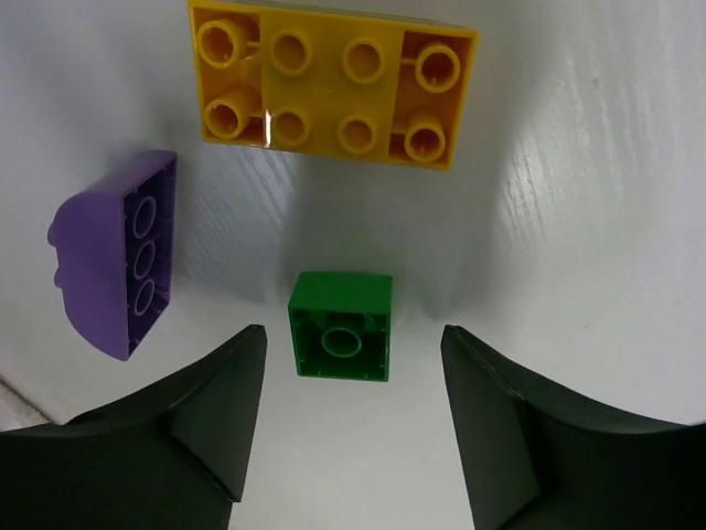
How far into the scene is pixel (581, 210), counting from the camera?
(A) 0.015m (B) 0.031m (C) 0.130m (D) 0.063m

C

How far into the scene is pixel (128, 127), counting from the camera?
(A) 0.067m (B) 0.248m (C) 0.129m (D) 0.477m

C

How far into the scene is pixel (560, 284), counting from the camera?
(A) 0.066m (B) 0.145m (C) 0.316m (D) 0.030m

B

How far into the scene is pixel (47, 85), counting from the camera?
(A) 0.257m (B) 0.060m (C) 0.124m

C

